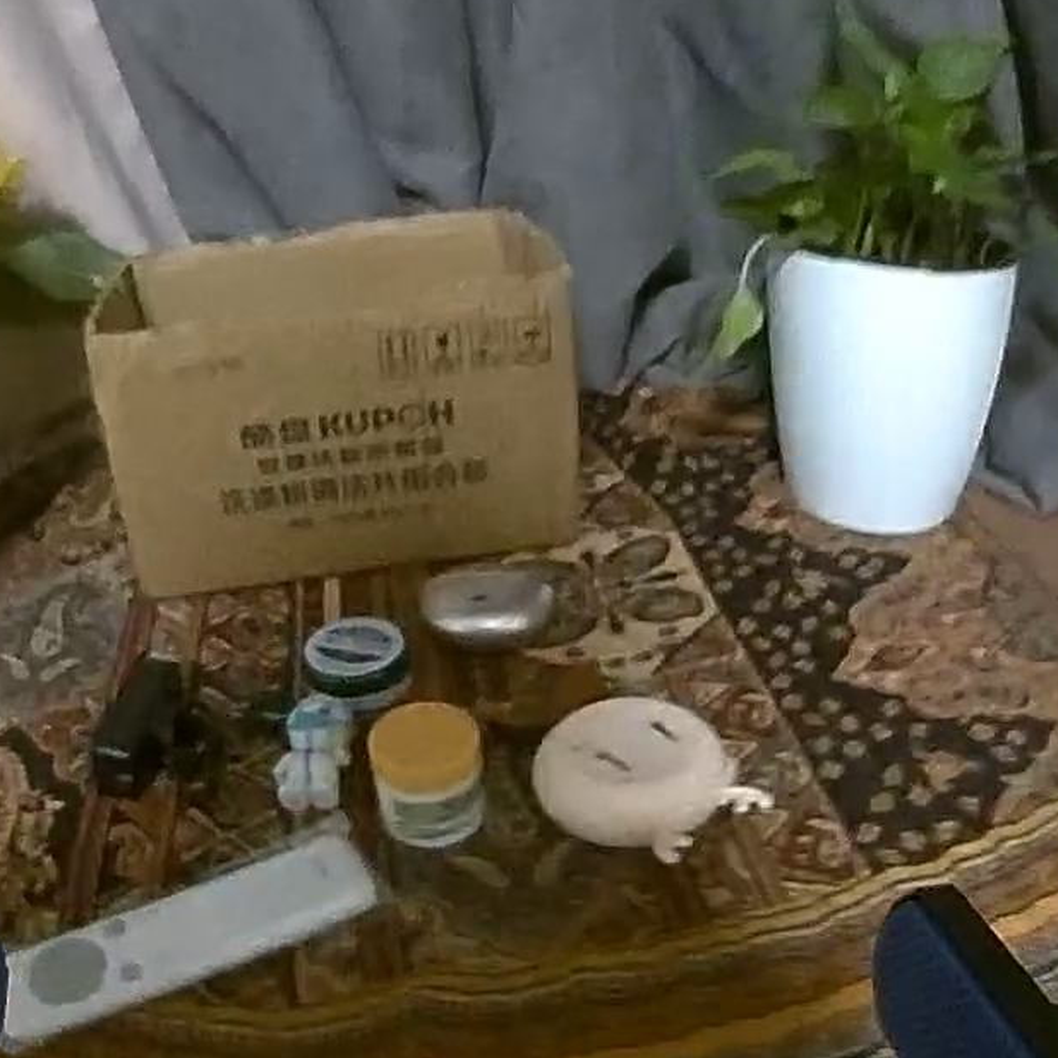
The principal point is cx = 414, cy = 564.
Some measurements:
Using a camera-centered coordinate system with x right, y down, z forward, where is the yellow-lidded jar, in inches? (-0.1, 2.2, 14.8)
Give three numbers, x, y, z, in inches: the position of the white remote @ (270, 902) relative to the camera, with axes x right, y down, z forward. (-2.2, 4.2, 13.8)
